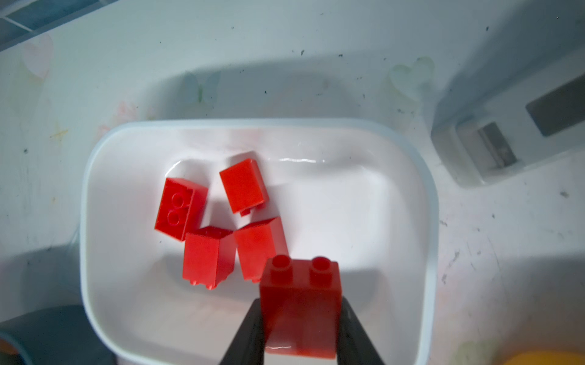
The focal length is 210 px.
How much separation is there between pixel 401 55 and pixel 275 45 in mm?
110

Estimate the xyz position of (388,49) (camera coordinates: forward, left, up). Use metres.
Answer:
(0.173, -0.077, 0.111)

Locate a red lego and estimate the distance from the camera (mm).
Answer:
(299,284), 77 mm

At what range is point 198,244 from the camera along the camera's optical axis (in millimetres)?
172

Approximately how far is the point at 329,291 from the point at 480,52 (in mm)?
207

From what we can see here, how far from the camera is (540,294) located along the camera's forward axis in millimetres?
156

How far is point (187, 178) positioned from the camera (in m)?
0.204

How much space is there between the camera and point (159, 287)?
0.655 feet

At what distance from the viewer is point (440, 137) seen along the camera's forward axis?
15.8cm

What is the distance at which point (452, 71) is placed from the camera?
16.4 cm

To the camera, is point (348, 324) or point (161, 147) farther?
point (161, 147)

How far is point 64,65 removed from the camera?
24.3cm

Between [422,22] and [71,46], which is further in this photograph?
[71,46]

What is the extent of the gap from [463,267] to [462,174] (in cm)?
7.2

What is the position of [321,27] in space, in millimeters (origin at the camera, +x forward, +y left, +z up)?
(184, -22, 136)

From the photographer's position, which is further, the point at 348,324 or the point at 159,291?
the point at 159,291

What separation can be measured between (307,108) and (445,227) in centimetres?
15.0

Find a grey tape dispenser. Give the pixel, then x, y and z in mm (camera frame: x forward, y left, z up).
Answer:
[506,132], at (133, -135, 35)

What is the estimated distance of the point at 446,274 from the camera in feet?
0.553
